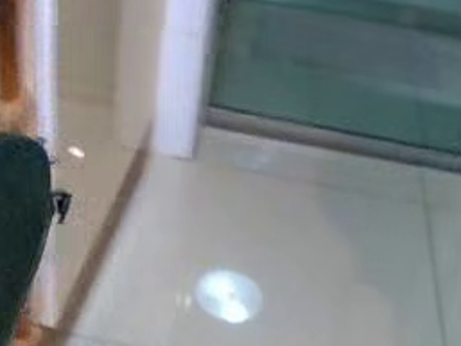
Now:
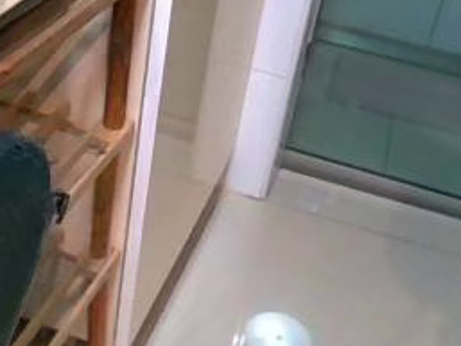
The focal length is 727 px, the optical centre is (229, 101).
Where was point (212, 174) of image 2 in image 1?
[134, 138]
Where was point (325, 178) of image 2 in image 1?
[254, 133]
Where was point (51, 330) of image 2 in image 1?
out of view
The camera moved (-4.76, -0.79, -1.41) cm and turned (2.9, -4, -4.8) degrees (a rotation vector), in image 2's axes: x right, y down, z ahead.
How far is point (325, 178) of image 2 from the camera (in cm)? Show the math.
Match in image 1: (254, 133)
Lens distortion: small
Corrected for the turn = (254, 133) rotated by (-2.9, 4, 4.8) degrees = (301, 174)
Disparity in x = 301 − 325 = -24 px
Pixels from centre = 301 − 229 = 72 px
Depth = (focal length × move right − pixels from centre × move ahead) ÷ disparity = (727 × (-4.76) − 72 × (-1.41)) ÷ (-24) = (-3460.52 − (-101.52)) ÷ (-24) = -3359 ÷ (-24) = 140.0 cm
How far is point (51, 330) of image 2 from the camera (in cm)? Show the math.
Match in image 1: out of view, so can't triangulate
Depth ≈ 82.5 cm
